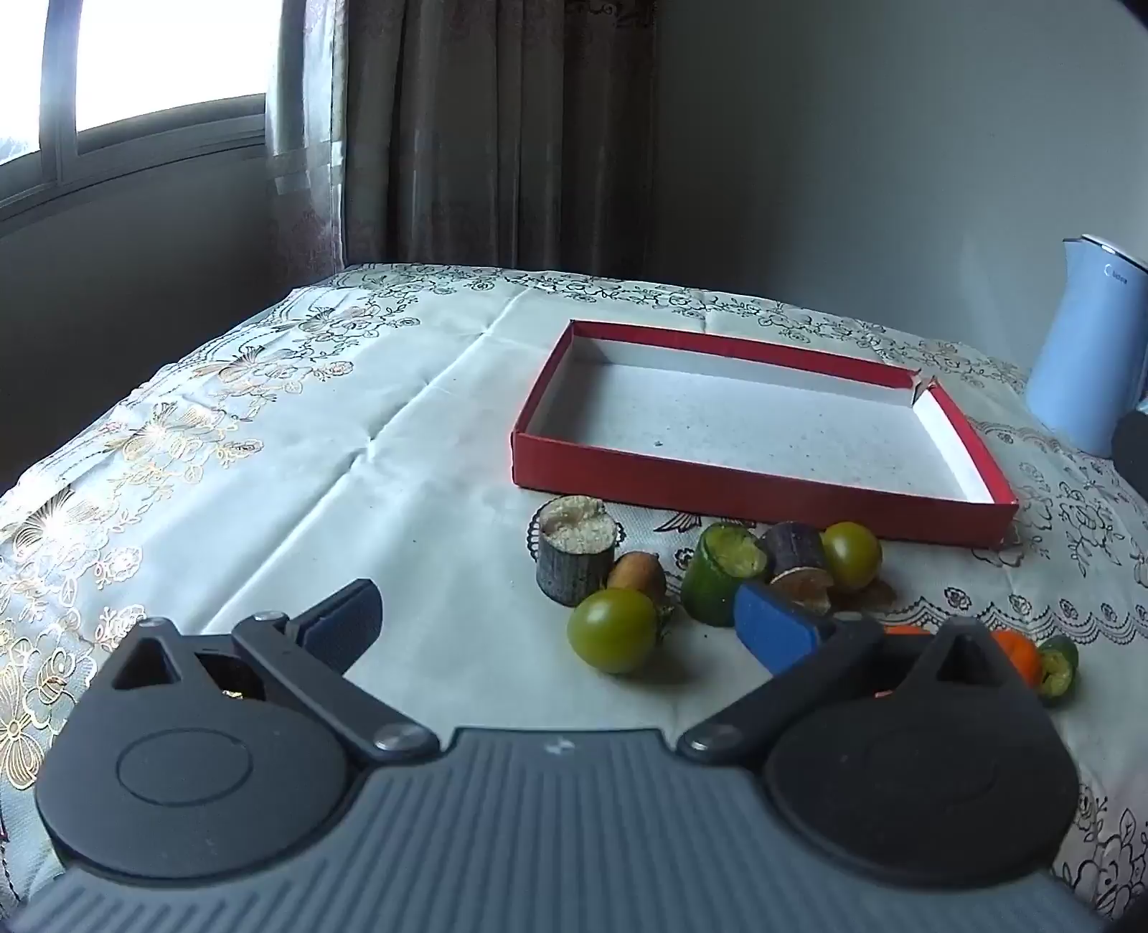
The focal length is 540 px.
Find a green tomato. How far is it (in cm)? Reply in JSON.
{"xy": [611, 629], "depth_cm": 18.4}
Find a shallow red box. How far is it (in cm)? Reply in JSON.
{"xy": [639, 416], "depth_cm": 35.9}
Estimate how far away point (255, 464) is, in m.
0.295
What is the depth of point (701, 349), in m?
0.414
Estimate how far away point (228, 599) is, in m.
0.208
